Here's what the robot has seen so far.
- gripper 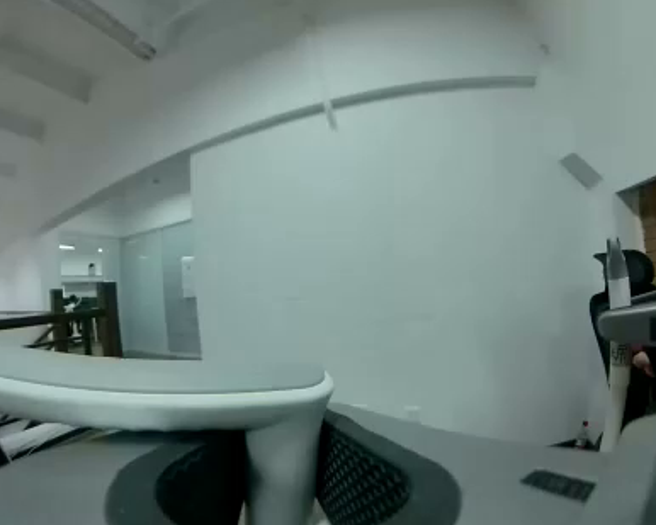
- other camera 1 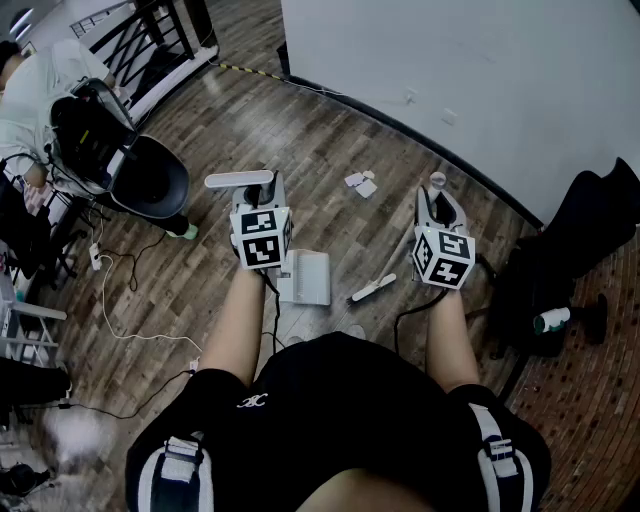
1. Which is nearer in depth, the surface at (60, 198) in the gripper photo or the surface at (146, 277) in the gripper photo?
Should be the surface at (60, 198) in the gripper photo.
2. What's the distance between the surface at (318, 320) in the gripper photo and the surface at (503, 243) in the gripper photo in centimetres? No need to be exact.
About 104 centimeters, straight-line.
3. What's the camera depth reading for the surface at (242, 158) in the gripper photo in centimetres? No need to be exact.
152 centimeters.
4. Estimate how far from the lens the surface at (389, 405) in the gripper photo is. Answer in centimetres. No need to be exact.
It's about 129 centimeters away.
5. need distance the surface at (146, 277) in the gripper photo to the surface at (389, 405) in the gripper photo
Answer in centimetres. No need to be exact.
It comes to 437 centimeters.
